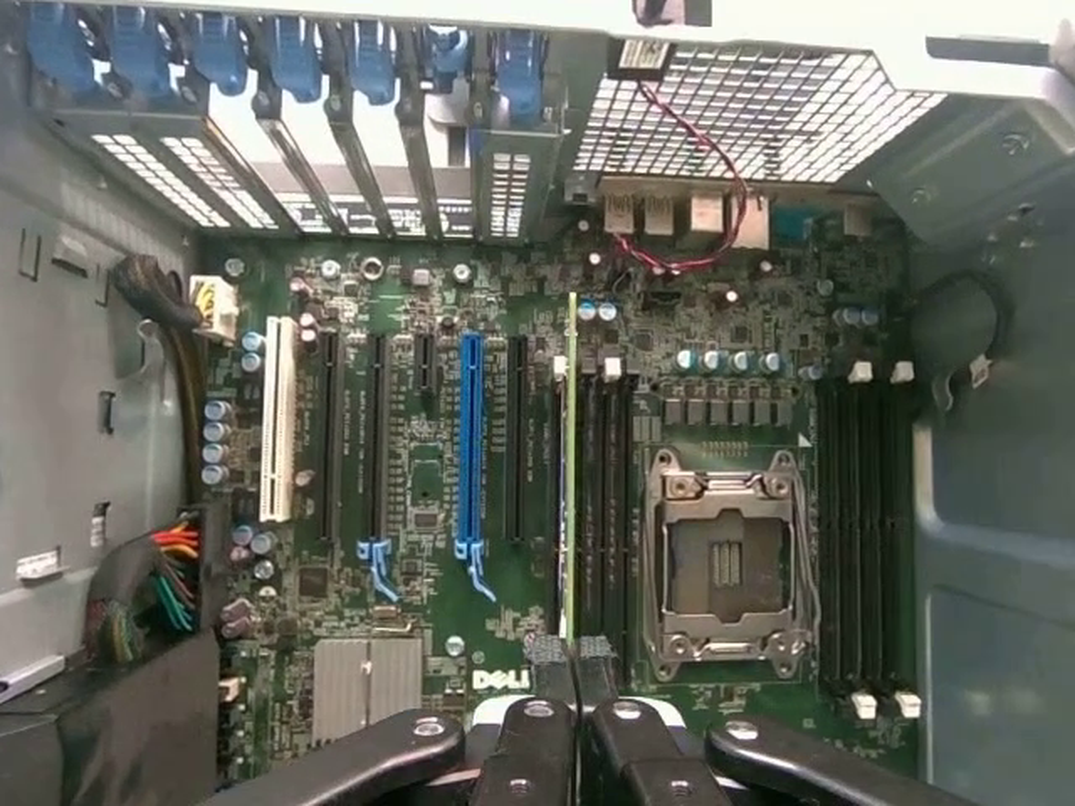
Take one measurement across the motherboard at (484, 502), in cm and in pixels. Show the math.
Real size ≈ 30.0 cm
Edge pixels: (233, 508), (901, 494)
Size in the image = √((901 − 233)² + (508 − 494)²) = 668 px
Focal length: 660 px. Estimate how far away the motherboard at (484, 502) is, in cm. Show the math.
Distance = focal length × real size / size in the image = 660 × 30.0 / 668 = 29.6 cm
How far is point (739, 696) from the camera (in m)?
0.30
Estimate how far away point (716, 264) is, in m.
0.31
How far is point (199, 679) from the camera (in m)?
0.24
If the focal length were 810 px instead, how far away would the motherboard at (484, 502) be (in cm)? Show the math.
Distance = focal length × real size / size in the image = 810 × 30.0 / 668 = 36.4 cm
